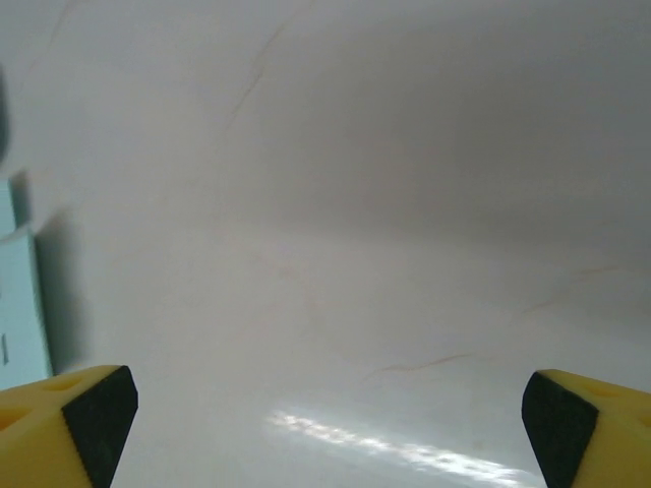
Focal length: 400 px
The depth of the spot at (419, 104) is 16.3 cm.
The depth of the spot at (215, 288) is 20.3 cm.
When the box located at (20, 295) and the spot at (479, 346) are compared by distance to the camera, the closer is the spot at (479, 346).
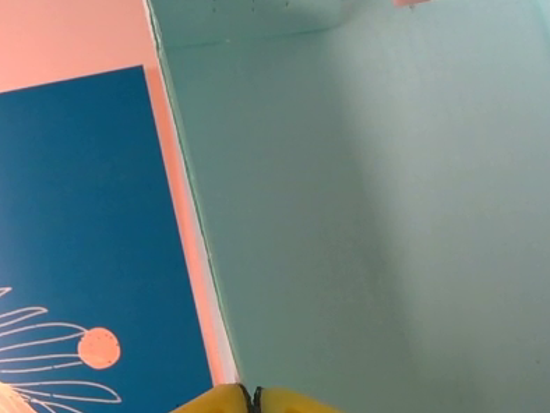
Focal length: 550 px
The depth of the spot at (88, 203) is 45.7 cm.
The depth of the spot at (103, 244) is 46.0 cm.
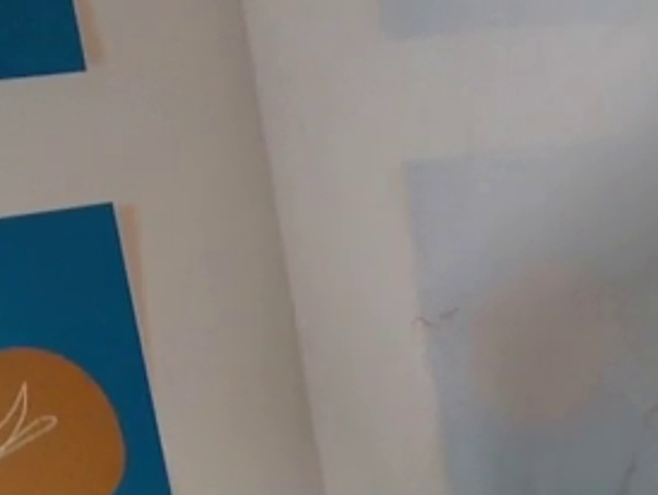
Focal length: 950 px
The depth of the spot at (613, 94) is 18.7 cm.
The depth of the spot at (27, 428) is 82.6 cm.
